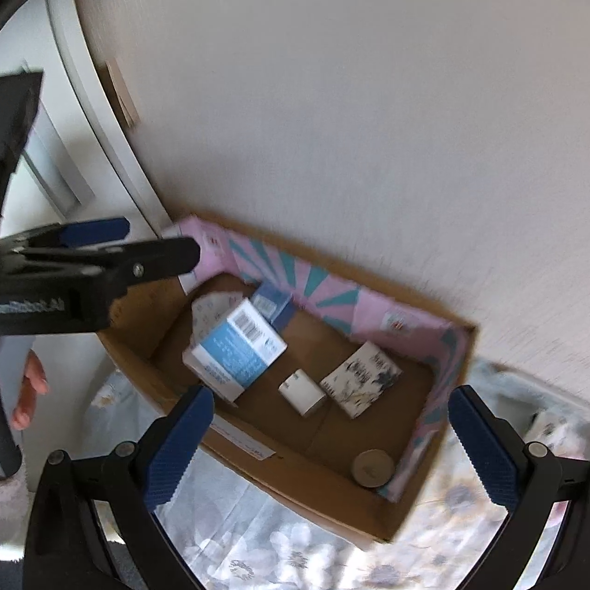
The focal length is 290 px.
**Question:** Which is the more distant of the open cardboard box at x=310, y=497 and the printed tissue pack?
**Answer:** the printed tissue pack

**Question:** Which one is less deep in the scene, the small white charger or the smaller blue box at x=274, y=303?
**Answer:** the small white charger

**Question:** The printed tissue pack at x=361, y=379 and the round tan lid at x=373, y=467: distance?
**Answer:** 0.086 metres

**Question:** Is the small white charger more than 0.06 metres in width? (yes/no)
**Answer:** no

